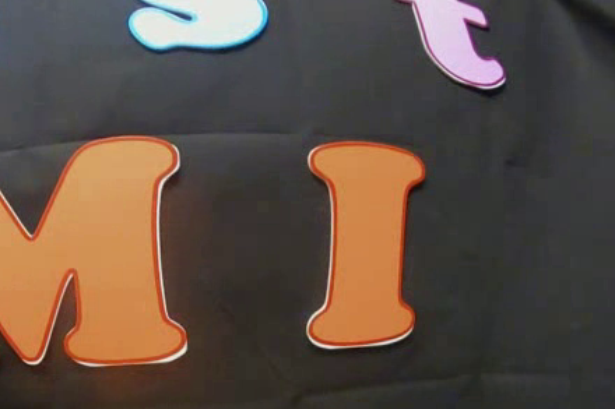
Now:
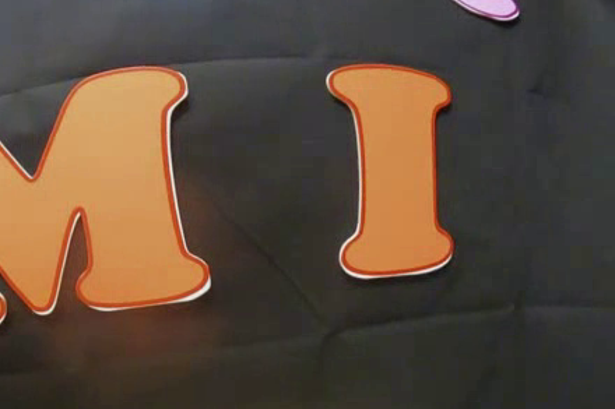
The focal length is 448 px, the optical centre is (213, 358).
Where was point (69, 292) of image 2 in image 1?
[57, 346]
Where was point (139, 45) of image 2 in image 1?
[139, 111]
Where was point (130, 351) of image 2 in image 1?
[109, 402]
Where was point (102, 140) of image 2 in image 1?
[97, 208]
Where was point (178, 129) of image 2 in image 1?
[167, 200]
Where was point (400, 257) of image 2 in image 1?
[363, 330]
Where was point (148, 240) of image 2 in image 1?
[133, 305]
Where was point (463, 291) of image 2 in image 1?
[423, 359]
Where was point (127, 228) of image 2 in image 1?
[114, 292]
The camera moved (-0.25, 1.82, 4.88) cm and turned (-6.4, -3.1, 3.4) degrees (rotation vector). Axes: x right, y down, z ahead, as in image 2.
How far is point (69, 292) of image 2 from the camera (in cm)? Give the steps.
Match in image 1: (57, 346)
Lens distortion: too large to triangulate
Depth by eye ≈ 48.3 cm
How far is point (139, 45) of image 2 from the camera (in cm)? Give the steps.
Match in image 1: (139, 111)
Lens distortion: too large to triangulate
Depth by eye ≈ 38.0 cm
